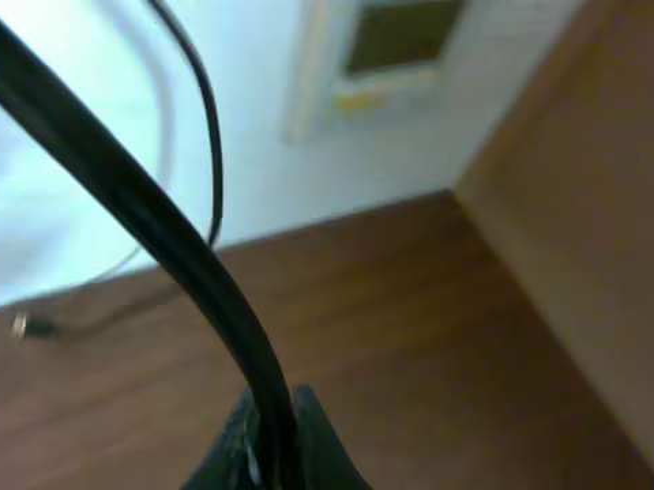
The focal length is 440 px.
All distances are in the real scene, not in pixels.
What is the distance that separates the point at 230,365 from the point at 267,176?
16.2cm

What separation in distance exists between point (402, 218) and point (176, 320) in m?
0.263

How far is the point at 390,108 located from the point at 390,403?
9.64 inches

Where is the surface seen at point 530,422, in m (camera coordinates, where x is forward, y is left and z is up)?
(0.400, -0.175, -0.154)

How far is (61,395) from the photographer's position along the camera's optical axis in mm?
320

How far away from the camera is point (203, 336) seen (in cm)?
37.1

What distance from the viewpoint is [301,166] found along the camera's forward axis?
1.245 ft

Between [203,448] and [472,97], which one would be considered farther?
[472,97]

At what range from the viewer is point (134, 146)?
0.912 feet

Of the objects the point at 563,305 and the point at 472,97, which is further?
the point at 563,305

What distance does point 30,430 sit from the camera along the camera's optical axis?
302 millimetres

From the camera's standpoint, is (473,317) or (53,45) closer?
(53,45)

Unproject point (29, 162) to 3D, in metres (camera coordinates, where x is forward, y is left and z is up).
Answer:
(0.251, 0.181, 0.050)

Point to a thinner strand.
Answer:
(215, 142)

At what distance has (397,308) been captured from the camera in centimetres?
43.1

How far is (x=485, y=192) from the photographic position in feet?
1.706

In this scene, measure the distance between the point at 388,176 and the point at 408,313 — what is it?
0.458 feet

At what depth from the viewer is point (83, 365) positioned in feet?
1.100
